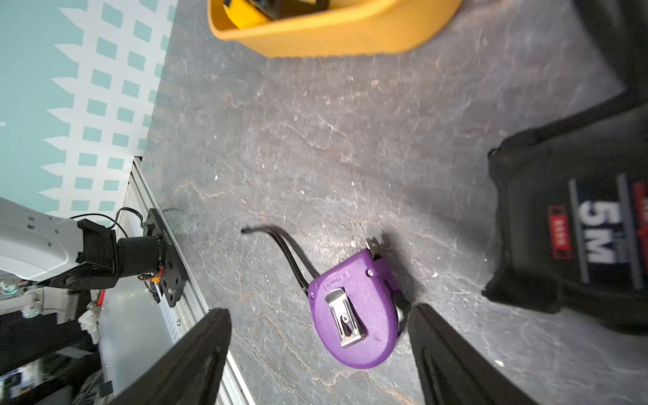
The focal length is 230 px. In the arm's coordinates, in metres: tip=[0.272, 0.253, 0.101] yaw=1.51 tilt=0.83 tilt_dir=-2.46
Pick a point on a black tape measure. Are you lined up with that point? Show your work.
Black tape measure: pixel (575, 239)
Going straight down, the gripper lands at: (382, 288)
Error right in the picture ~ 0.086 m
Error up in the picture ~ 0.034 m
Picture right, in the arm's axes = (cos(yaw), sin(yaw)) = (cos(1.51), sin(1.51)) = (0.061, 0.998)
Picture up, in the arm's axes = (-sin(yaw), cos(yaw)) = (-0.998, 0.061)
Move = error right * picture right + error up * picture up = 0.086 * (0.061, 0.998) + 0.034 * (-0.998, 0.061) = (-0.029, 0.088) m
New position = tip + move = (0.272, 0.253) + (-0.029, 0.088) = (0.243, 0.341) m
Length of the move = sqrt((-0.029)**2 + 0.088**2) = 0.093 m
Lined up (within 0.02 m)? 0.093 >= 0.02, so no
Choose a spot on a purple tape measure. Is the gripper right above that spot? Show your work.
Purple tape measure: pixel (354, 316)
Going straight down, the gripper lands at: (382, 288)
Error right in the picture ~ -0.020 m
Error up in the picture ~ -0.020 m
Picture right, in the arm's axes = (cos(yaw), sin(yaw)) = (cos(1.51), sin(1.51)) = (0.061, 0.998)
Picture up, in the arm's axes = (-sin(yaw), cos(yaw)) = (-0.998, 0.061)
Move = error right * picture right + error up * picture up = -0.020 * (0.061, 0.998) + (-0.020) * (-0.998, 0.061) = (0.019, -0.021) m
New position = tip + move = (0.272, 0.253) + (0.019, -0.021) = (0.291, 0.232) m
Length of the move = sqrt(0.019**2 + (-0.021)**2) = 0.028 m
Lined up (within 0.02 m)? 0.028 >= 0.02, so no
